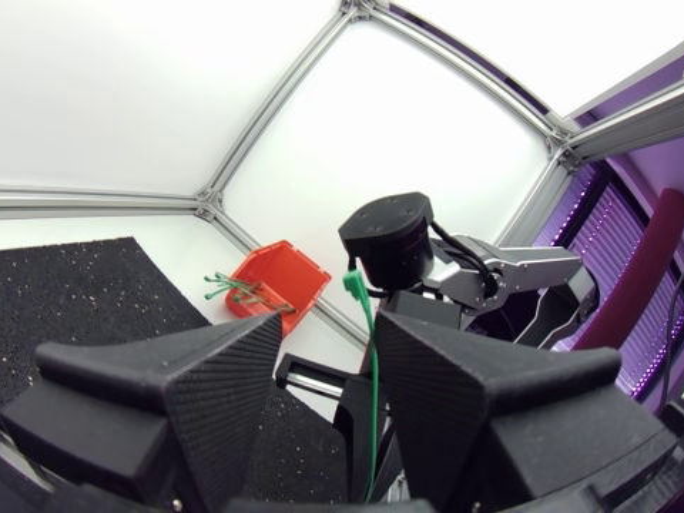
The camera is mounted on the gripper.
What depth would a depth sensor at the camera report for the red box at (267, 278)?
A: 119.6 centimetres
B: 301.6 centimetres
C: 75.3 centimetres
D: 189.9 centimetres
C
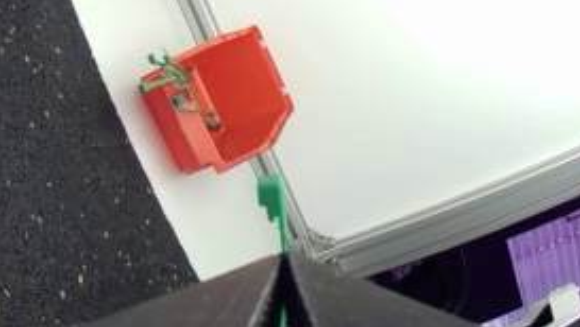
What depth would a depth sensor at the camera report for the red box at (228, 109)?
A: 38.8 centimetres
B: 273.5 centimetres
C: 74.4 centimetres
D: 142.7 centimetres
C
